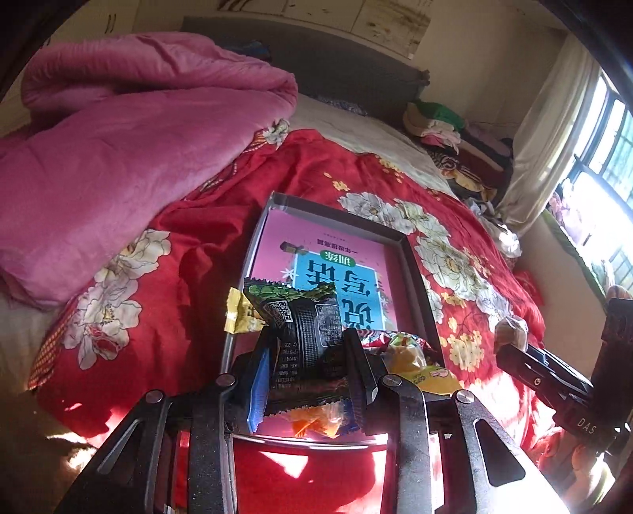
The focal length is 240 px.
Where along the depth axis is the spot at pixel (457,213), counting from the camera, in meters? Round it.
0.66 meters

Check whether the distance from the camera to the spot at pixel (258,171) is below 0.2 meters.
nope

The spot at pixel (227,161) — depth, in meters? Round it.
0.38 meters

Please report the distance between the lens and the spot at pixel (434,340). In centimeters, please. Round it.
26 centimeters

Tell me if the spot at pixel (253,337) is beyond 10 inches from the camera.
nope

